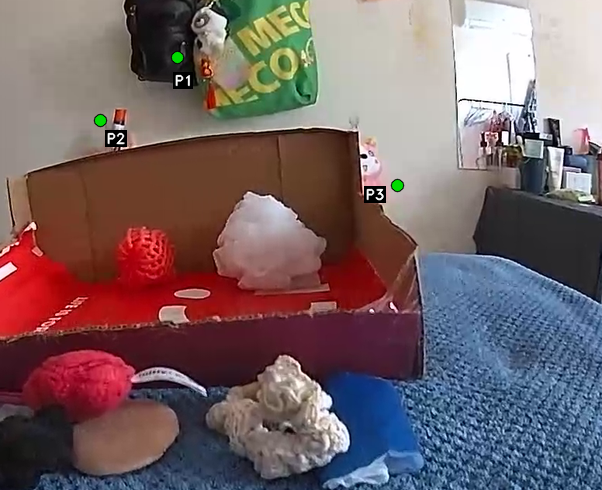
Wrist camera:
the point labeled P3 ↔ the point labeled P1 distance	0.76 m
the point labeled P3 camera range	1.49 m
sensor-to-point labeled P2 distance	1.42 m
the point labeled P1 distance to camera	1.24 m
